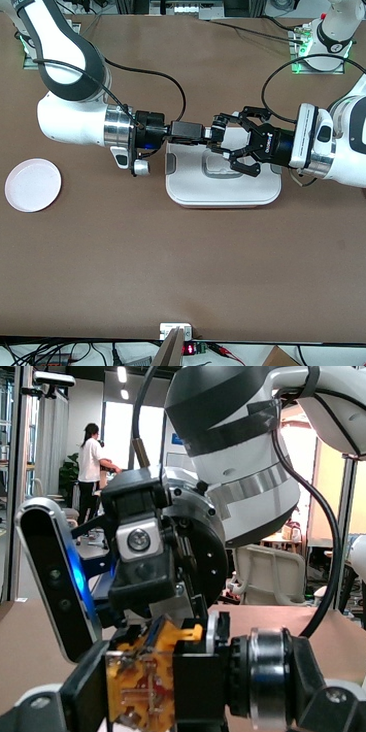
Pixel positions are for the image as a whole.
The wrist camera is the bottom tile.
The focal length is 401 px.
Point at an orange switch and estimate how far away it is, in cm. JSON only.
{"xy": [144, 683], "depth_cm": 13.7}
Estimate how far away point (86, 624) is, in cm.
21.4
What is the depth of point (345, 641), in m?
1.262
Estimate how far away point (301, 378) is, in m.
0.463
